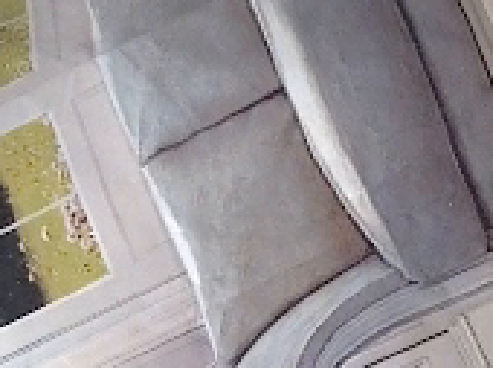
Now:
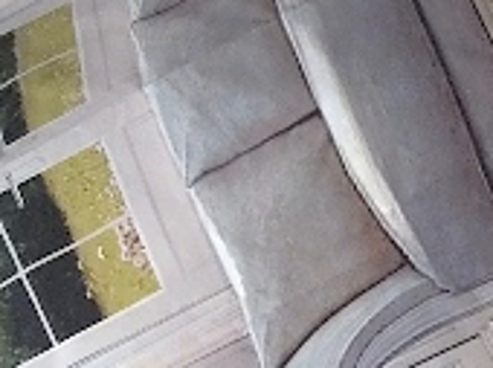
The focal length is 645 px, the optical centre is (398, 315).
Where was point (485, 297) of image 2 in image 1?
[455, 290]
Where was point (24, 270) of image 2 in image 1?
out of view
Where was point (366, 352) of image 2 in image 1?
[328, 346]
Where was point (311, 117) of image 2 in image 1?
[276, 95]
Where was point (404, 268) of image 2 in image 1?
[370, 257]
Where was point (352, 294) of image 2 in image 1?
[314, 284]
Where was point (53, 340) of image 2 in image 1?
out of view
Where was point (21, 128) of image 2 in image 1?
out of view
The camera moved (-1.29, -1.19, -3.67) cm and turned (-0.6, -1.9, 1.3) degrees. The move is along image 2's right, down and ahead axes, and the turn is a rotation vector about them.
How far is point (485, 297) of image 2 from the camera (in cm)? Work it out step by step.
Same point in image 1: (455, 290)
Lens distortion: small
Corrected for the turn = (455, 290) rotated by (0.6, 1.9, -1.3) degrees = (476, 282)
Parallax in y = 282 - 297 = -15 px
Pixels from centre = 282 - 315 = -33 px
Depth = (focal length * move down - pixels from centre * move ahead) / parallax = (645 * (-1.19) - (-33) * (-3.67)) / (-15) = (-767.55 - 121.11) / (-15) = -888.66 / (-15) = 59.2 cm
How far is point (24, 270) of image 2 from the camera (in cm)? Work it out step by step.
Same point in image 1: out of view, so can't triangulate
Estimated depth: about 67.2 cm
